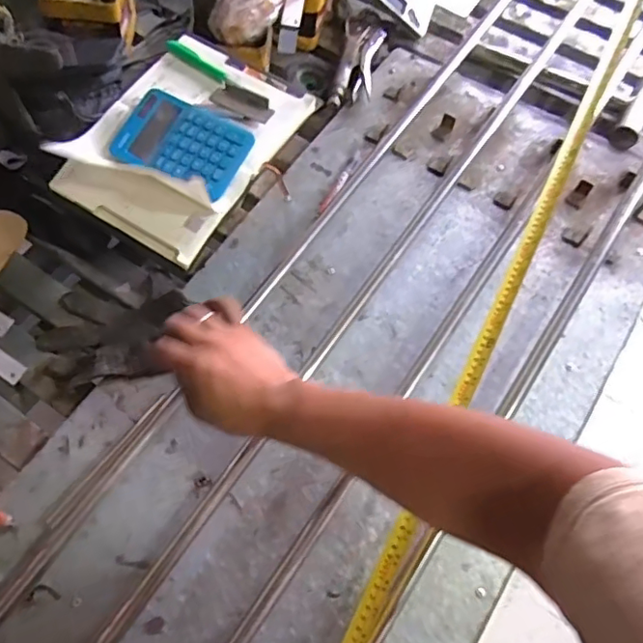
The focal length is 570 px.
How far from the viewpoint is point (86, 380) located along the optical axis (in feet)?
2.056

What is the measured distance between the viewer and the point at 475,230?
76.4 cm

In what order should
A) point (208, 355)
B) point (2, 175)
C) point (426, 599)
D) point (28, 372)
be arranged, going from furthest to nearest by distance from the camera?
point (2, 175) → point (28, 372) → point (426, 599) → point (208, 355)

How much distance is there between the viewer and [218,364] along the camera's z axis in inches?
18.99

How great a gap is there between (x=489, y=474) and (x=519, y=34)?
2.768ft

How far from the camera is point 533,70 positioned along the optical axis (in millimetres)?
860

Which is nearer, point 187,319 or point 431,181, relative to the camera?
point 187,319

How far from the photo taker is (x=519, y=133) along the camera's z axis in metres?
0.846

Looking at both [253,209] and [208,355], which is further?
[253,209]

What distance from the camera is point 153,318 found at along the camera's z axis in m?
0.659

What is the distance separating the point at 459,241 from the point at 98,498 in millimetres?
532

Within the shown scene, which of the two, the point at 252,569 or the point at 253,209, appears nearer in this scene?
the point at 252,569

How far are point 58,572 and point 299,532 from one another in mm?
246

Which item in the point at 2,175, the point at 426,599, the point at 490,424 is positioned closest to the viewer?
the point at 490,424

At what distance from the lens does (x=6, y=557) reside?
0.538m

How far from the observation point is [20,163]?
69.3 cm

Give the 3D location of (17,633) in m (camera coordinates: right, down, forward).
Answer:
(-0.292, 0.300, 0.511)

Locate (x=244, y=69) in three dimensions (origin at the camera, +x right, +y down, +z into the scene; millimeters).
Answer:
(-99, -320, 734)

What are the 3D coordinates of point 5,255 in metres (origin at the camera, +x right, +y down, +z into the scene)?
(-0.374, -0.078, 0.649)

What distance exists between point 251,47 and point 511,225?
0.416 m

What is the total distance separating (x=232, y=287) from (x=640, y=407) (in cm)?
135.5

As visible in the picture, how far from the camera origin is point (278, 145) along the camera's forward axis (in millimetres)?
683

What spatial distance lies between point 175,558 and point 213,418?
0.172m
